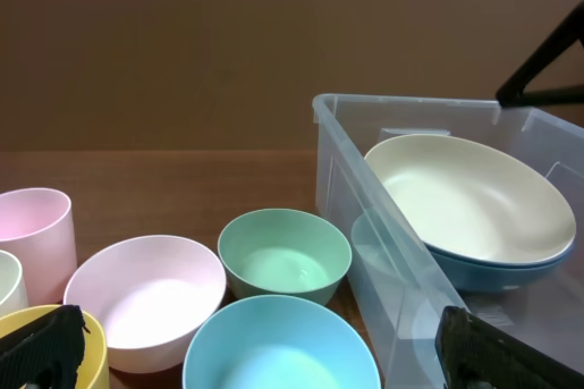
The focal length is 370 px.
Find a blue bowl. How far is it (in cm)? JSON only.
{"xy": [276, 347], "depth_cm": 27.8}
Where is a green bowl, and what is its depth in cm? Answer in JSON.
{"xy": [286, 255], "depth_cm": 38.1}
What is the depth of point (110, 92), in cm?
54.9
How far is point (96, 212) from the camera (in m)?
0.44
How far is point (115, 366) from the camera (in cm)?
24.7
